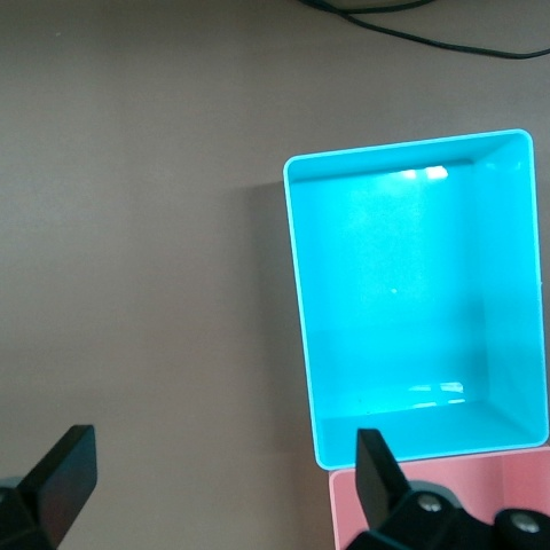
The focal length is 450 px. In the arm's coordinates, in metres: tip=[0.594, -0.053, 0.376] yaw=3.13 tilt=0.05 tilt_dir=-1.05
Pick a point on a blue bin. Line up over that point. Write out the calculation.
Blue bin: pixel (415, 241)
Spot straight below the gripper: (256, 303)
Offset right in the image ≈ 0.190 m
Offset up in the image ≈ 0.074 m
Image right, in the arm's axes = (cos(yaw), sin(yaw)) = (cos(3.13), sin(3.13)) = (-1.000, 0.012)
Image up, in the arm's axes = (-sin(yaw), cos(yaw)) = (-0.012, -1.000)
Move = offset right * image right + offset up * image up = 0.190 * (-1.000, 0.012) + 0.074 * (-0.012, -1.000) = (-0.191, -0.072) m
New position = tip + move = (0.594, -0.053) + (-0.191, -0.072) = (0.403, -0.125) m
Length of the move = sqrt((-0.191)^2 + (-0.072)^2) = 0.204 m
Lined up before moving (within 0.02 m)? 0.204 >= 0.02, so no
